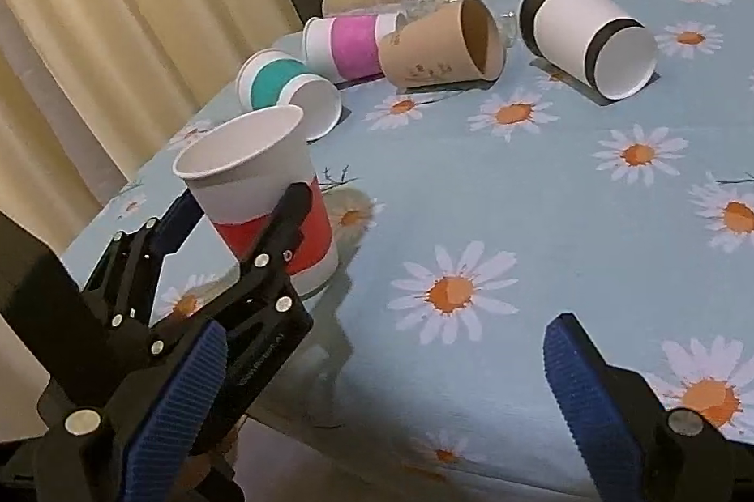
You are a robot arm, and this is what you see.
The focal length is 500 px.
the brown cup at <456, 44> est. width: 0.056m
the brown cup at <456, 44> length estimate: 0.103m
straight-line distance the brown cup at <456, 44> to the red-sleeved cup at <240, 168>: 0.205m
farther from lens, the light blue daisy cloth or the brown cup at <456, 44>: the brown cup
range to the red-sleeved cup at <240, 168>: 0.222m
